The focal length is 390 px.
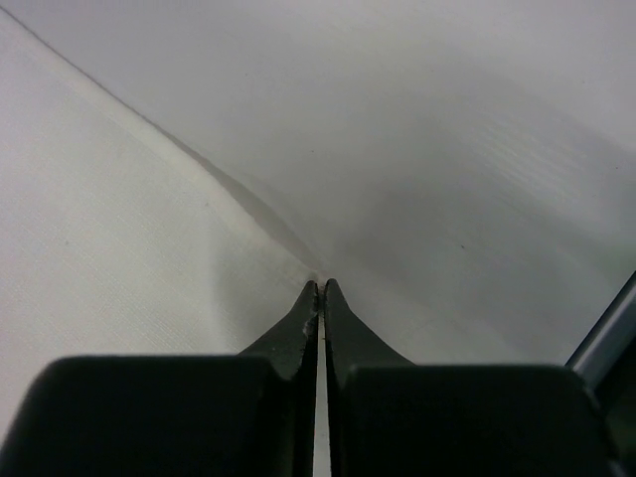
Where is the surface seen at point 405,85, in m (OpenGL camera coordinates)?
(0.034, 0.064, -0.162)

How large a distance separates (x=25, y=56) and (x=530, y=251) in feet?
0.805

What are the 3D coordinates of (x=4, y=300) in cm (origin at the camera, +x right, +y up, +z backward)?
(-14.4, -2.7, -17.4)

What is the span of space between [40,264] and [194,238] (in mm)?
74

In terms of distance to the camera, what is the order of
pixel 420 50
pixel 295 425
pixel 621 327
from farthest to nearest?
1. pixel 420 50
2. pixel 621 327
3. pixel 295 425

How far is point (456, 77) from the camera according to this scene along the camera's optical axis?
0.524 ft

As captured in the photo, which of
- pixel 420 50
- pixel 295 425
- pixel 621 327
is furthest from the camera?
pixel 420 50

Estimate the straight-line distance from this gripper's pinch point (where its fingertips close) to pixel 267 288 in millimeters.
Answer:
24

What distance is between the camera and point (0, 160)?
0.182 meters

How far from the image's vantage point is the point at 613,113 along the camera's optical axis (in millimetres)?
150

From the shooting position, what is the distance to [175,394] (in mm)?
32

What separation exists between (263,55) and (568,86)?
0.417ft

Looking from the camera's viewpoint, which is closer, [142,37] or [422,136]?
[422,136]

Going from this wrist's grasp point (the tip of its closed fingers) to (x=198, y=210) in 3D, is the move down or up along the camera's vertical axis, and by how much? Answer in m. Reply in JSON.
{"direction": "up", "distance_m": 0.032}

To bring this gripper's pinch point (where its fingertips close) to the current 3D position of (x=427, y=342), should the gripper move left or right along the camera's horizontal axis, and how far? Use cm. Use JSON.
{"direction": "right", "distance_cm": 4.2}

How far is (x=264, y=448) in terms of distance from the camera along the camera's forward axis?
0.036 m

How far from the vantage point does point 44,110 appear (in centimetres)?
18.2

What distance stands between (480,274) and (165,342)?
0.131 metres

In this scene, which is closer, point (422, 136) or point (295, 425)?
point (295, 425)

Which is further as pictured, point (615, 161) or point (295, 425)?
point (615, 161)

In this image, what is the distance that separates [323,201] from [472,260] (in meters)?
0.064

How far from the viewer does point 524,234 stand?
15.0 cm

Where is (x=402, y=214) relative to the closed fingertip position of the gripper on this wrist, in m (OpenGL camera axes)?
(0.034, 0.029, -0.007)

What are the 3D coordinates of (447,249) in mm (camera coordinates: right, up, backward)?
(49, -4, -153)

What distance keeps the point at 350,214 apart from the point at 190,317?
0.079 m

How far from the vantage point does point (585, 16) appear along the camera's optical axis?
156mm

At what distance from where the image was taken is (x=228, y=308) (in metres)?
0.161
